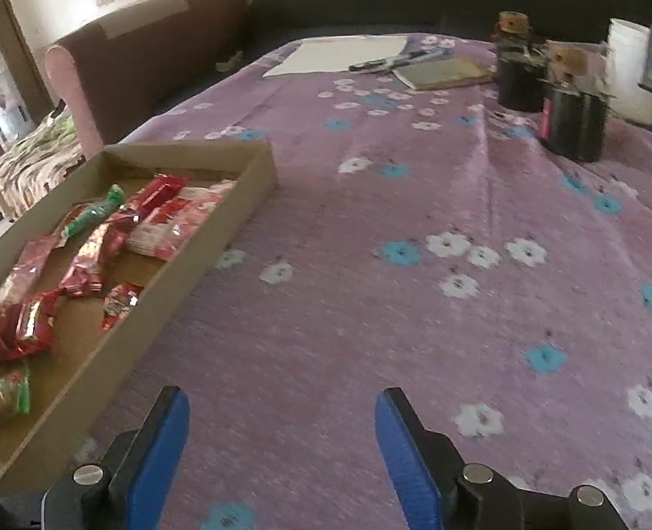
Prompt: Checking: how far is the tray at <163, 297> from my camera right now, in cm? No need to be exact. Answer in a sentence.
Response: Measured from the camera, the tray at <163, 297> is 21 centimeters away.

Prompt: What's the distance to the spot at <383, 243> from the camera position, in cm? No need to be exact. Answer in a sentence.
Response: From the viewpoint of this photo, the spot at <383, 243> is 25 centimeters away.

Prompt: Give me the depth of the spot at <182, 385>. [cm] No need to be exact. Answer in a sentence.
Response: From where the picture was taken, the spot at <182, 385> is about 19 centimeters away.

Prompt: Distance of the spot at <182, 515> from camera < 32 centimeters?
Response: Yes

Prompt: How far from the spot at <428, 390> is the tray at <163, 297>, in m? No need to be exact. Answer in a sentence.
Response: The direct distance between the tray at <163, 297> and the spot at <428, 390> works out to 0.14 meters.

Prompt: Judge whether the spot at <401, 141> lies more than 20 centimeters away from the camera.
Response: Yes

